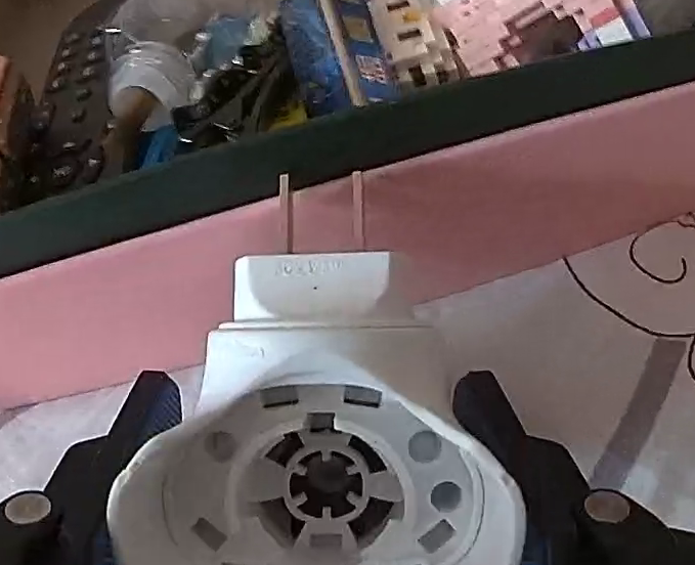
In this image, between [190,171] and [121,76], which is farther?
[121,76]

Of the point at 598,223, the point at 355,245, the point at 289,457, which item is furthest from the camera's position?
the point at 598,223

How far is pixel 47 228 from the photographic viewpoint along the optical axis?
0.10 metres

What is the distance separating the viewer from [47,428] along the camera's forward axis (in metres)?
0.14

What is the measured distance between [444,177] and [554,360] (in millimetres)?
49

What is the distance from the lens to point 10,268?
0.354 feet

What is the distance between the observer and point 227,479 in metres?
0.08

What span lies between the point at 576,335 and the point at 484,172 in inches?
1.78

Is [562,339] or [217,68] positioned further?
[217,68]

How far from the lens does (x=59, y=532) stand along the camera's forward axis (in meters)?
0.07

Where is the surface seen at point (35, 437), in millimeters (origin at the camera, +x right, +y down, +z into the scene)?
(-74, 39, 136)

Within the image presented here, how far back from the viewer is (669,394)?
0.12m

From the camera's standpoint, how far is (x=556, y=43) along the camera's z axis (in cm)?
14.0

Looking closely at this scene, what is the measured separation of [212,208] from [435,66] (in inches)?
3.02

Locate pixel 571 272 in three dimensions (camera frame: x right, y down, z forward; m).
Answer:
(0.053, -0.002, 0.144)

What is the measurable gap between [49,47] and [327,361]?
22.4 cm

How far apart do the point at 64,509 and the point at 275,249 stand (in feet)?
0.20

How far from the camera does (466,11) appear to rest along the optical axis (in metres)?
0.15

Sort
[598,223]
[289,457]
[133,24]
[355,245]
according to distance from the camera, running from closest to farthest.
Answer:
[289,457]
[355,245]
[598,223]
[133,24]

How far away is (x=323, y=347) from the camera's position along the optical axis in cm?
8.0

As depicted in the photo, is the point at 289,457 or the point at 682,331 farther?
the point at 682,331

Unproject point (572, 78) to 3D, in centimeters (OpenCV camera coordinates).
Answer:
(4.2, -3.6, 10.6)
